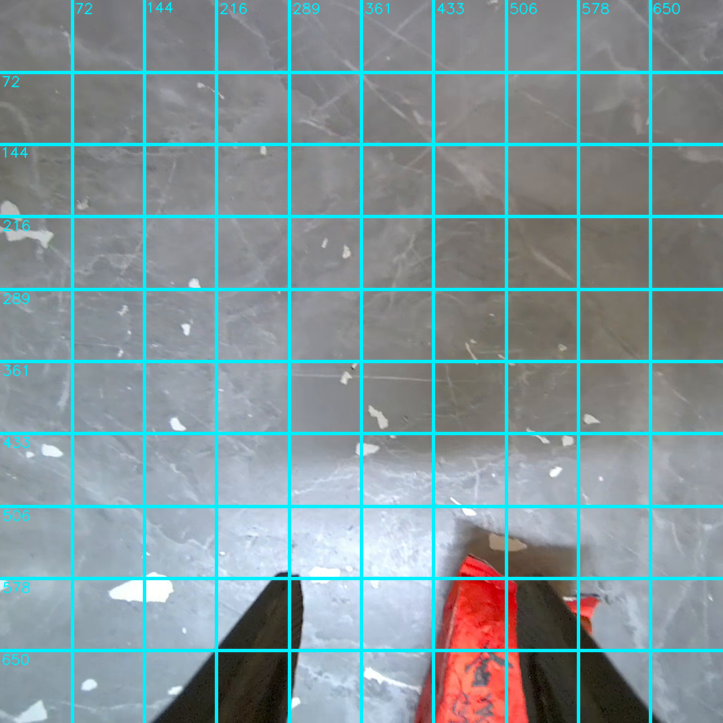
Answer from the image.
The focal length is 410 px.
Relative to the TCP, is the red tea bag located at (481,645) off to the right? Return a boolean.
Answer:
true
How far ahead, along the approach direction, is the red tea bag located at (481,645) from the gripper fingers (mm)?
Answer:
32 mm
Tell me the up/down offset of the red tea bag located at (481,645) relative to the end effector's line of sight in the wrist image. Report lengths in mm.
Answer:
down: 72 mm
